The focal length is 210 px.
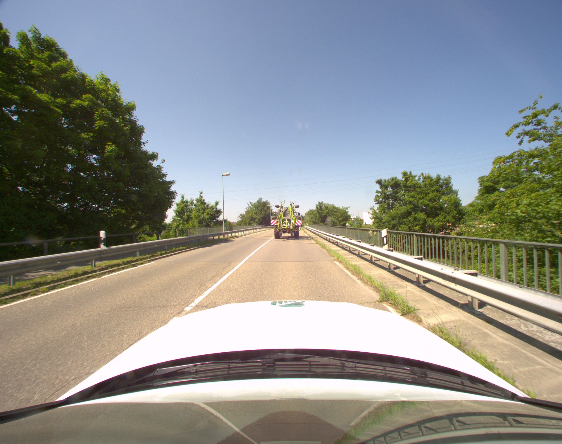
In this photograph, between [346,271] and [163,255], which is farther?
[163,255]

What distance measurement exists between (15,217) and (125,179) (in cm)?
441

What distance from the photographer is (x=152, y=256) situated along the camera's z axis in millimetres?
9085

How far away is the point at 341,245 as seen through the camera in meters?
12.1

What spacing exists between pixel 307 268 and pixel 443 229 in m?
28.2

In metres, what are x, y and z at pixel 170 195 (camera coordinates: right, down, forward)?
(-9.70, -2.12, 17.75)

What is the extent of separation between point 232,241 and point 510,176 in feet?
53.4

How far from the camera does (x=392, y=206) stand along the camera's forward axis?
36.3 meters

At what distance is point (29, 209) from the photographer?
31.8ft

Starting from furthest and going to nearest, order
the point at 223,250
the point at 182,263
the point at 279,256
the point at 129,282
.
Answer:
1. the point at 223,250
2. the point at 279,256
3. the point at 182,263
4. the point at 129,282

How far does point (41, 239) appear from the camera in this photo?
10382 mm

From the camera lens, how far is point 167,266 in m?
7.72

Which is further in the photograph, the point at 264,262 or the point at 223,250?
the point at 223,250

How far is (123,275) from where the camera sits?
6.51 metres

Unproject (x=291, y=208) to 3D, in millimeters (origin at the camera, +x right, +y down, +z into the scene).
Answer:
(568, -1005, 17167)

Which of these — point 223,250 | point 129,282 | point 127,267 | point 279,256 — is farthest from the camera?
point 223,250

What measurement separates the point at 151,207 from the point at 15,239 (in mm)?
6874

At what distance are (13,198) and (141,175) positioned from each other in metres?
5.50

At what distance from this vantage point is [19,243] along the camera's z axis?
29.2 feet

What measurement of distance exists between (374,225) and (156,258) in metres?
31.1

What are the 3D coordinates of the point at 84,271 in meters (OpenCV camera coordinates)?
(-6.50, 1.61, 6.83)

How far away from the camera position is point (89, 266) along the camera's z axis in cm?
798

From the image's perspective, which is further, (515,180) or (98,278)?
(98,278)
